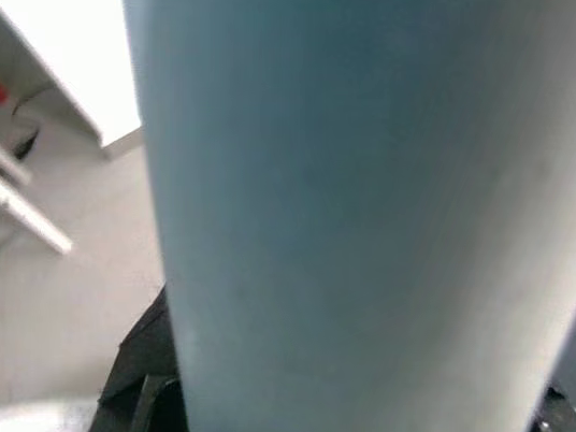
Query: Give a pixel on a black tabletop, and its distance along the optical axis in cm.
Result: Black tabletop not visible.
Query: Point to a leg, then give the depth in cm.
Result: (355,212), 5.1 centimetres
